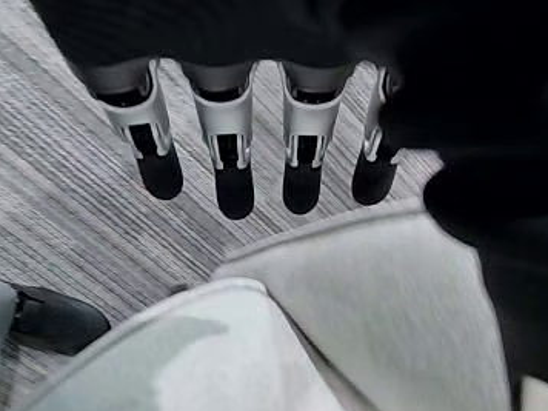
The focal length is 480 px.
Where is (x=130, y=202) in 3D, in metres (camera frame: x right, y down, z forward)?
(-0.174, -0.003, 0.583)

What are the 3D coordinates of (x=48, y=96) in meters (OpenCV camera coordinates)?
(-0.251, -0.120, 0.551)

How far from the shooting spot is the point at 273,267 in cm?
29.8

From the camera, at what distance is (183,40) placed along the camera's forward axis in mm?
81

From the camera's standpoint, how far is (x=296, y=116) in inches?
6.47

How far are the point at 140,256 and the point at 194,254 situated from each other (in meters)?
0.069

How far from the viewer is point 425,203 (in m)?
0.071

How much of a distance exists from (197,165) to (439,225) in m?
0.569

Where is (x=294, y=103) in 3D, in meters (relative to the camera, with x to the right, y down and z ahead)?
(0.006, -0.031, 0.157)

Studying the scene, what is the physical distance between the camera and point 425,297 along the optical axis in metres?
0.188

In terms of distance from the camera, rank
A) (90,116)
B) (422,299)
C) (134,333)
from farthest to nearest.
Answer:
(90,116)
(134,333)
(422,299)

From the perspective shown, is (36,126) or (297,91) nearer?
(297,91)

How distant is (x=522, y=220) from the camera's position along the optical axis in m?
0.059

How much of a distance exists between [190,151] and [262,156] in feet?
0.330

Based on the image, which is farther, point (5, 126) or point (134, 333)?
point (5, 126)

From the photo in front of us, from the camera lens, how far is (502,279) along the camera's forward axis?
2.56 inches

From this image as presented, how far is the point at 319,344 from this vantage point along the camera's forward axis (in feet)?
0.796

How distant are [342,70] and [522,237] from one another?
0.241ft

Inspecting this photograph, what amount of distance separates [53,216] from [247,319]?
1.210 feet

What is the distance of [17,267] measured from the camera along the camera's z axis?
525 mm

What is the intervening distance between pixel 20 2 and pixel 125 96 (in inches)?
20.17

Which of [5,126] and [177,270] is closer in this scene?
[5,126]

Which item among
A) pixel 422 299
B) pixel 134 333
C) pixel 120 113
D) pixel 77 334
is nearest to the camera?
pixel 120 113
